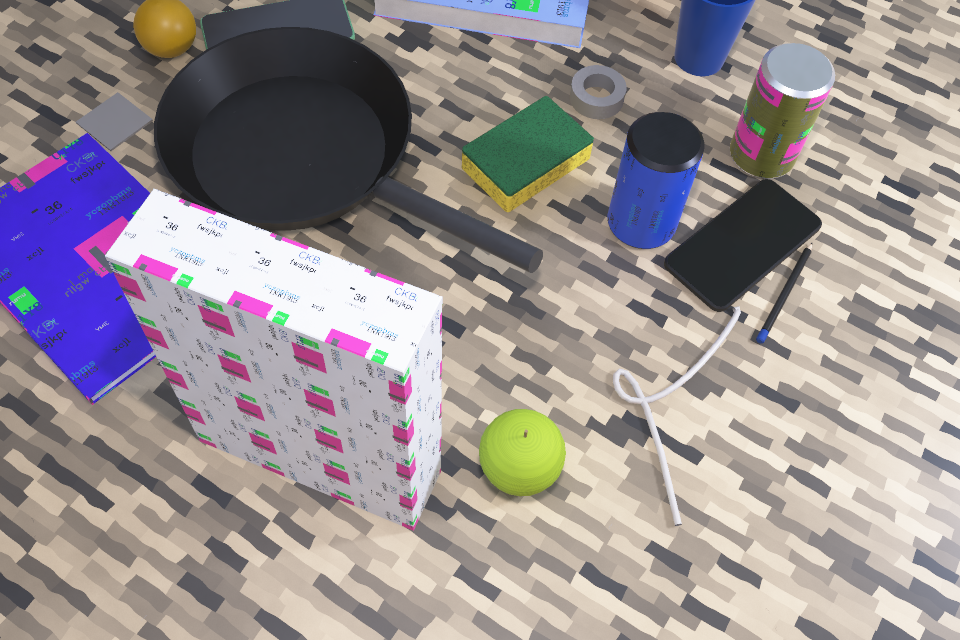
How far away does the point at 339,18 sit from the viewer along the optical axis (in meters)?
1.069

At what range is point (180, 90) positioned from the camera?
975 mm

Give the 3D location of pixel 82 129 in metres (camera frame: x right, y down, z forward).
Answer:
(-0.390, -0.187, 0.993)

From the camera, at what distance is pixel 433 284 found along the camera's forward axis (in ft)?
3.012

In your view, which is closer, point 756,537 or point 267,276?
point 267,276

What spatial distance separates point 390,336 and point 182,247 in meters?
0.138

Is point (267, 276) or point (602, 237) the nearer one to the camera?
point (267, 276)

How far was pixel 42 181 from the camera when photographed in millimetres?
946

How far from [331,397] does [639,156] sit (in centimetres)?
36.0

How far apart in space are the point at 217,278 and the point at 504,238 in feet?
1.071

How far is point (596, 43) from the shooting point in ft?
3.530

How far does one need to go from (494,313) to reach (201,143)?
1.109ft

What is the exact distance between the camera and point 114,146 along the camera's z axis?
98.0 cm

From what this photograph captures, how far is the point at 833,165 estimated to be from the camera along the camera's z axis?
1.004 m

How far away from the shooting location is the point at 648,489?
827 mm

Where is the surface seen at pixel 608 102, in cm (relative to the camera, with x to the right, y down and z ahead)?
(12.8, -21.7, 101.0)

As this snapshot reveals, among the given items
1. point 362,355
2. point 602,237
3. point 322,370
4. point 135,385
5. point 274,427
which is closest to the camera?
point 362,355
